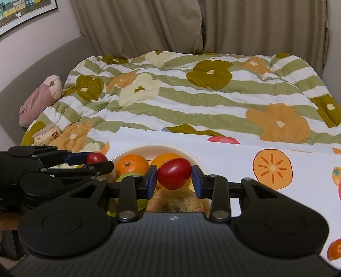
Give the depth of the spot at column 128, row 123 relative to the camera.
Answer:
69 cm
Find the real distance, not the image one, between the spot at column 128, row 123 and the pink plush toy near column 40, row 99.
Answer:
63 cm
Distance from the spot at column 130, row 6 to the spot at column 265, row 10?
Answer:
101 cm
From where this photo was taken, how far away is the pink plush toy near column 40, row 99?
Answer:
71 cm
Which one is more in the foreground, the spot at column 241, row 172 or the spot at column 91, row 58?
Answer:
The spot at column 241, row 172
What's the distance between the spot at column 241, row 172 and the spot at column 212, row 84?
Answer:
60 cm
